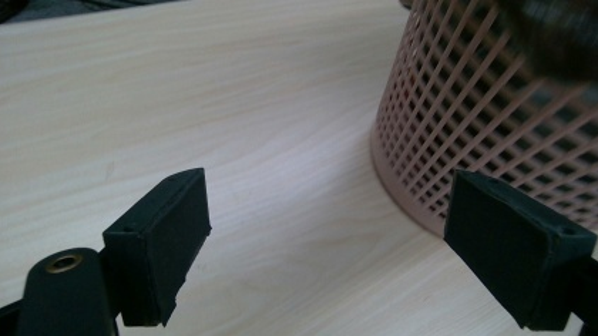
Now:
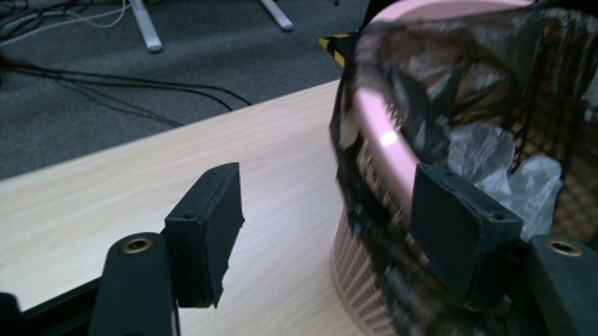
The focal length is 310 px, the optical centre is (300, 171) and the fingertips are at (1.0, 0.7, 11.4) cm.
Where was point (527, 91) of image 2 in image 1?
out of view
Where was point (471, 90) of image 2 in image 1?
out of view
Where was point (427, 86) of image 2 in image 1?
out of view
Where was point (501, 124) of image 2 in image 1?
out of view
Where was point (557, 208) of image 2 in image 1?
out of view
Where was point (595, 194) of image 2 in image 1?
out of view
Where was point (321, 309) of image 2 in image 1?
[354, 185]
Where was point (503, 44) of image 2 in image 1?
out of view
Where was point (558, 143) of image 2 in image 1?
out of view
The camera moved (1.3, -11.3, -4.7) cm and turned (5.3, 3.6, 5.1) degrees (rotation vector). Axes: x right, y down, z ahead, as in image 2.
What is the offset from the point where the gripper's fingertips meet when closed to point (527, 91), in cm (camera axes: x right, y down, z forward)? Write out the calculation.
Match in image 1: out of view, so can't triangulate
Depth ≈ 25.6 cm
Right of the camera ≈ 19.0 cm
Down from the camera ≈ -6.6 cm
From the fingertips = (right, down, depth) − fingertips = (19.0, -6.6, 25.6) − (1.0, 0.7, 11.4) = (18.0, -7.3, 14.2) cm
If I closed now, would that point be between the fingertips? no
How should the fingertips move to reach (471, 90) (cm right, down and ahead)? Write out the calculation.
Match in image 1: out of view, so can't triangulate
Depth ≈ 25.0 cm
Right of the camera ≈ 14.0 cm
Down from the camera ≈ -6.6 cm
From the fingertips = (right, down, depth) − fingertips = (14.0, -6.6, 25.0) − (1.0, 0.7, 11.4) = (13.0, -7.3, 13.6) cm
If I closed now, would that point be between the fingertips? no
